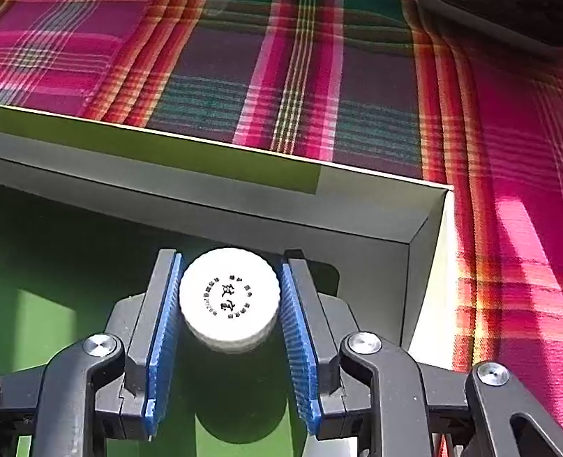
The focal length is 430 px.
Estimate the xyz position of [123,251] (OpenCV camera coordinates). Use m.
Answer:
(-0.052, 0.009, 0.136)

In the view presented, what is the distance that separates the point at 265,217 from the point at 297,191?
0.066 ft

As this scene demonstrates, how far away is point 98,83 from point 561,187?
0.217m

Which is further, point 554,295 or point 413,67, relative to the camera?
point 413,67

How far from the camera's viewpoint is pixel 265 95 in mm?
177

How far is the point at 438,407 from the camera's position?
0.075 m

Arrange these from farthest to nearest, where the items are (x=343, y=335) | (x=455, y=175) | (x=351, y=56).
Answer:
(x=351, y=56), (x=455, y=175), (x=343, y=335)

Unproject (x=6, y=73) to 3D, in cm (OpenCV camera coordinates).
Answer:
(-14.0, -7.5, 17.6)

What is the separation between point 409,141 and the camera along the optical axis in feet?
0.557

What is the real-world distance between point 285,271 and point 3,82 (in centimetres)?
17.1

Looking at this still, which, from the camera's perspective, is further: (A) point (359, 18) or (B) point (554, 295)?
(A) point (359, 18)

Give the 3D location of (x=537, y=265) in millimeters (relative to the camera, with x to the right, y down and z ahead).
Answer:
(99, 18, 144)

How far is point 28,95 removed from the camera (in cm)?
16.9

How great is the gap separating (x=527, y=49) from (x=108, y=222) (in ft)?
0.748

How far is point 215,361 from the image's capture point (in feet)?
0.401

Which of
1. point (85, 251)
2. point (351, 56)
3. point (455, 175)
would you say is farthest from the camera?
point (351, 56)

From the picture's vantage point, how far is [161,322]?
91mm

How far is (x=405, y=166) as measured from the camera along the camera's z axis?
0.536ft

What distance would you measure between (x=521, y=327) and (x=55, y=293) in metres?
0.159

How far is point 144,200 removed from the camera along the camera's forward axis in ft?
0.468

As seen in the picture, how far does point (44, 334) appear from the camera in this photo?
0.120m

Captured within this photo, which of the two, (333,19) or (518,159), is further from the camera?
(333,19)

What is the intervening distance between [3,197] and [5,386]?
0.100m
